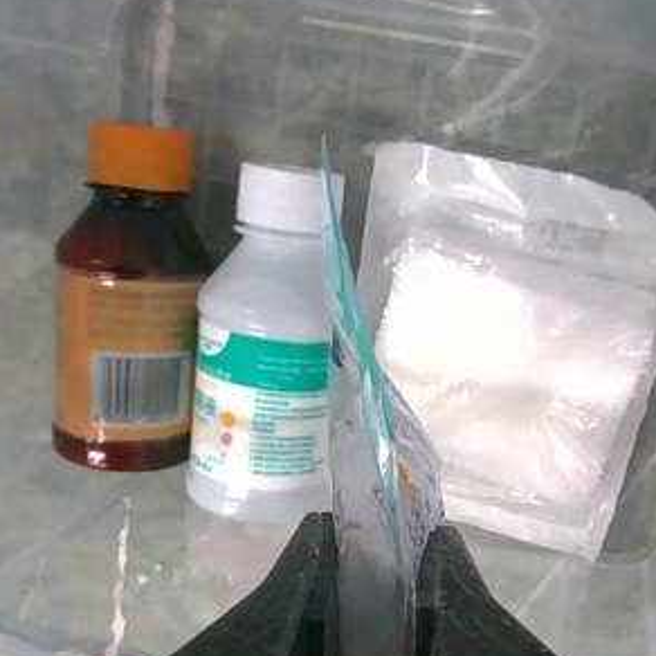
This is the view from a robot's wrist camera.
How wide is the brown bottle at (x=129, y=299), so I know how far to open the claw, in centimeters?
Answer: Roughly 3.8 cm
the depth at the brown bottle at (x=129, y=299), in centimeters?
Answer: Roughly 24.6 cm
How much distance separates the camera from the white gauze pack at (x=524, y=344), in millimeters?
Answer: Roughly 254 mm
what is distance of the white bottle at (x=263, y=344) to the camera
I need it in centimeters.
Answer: Roughly 23.9 cm
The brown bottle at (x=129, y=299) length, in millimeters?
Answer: Roughly 98 mm
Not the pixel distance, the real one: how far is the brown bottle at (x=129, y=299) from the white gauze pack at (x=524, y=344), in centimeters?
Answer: Roughly 11.2 cm
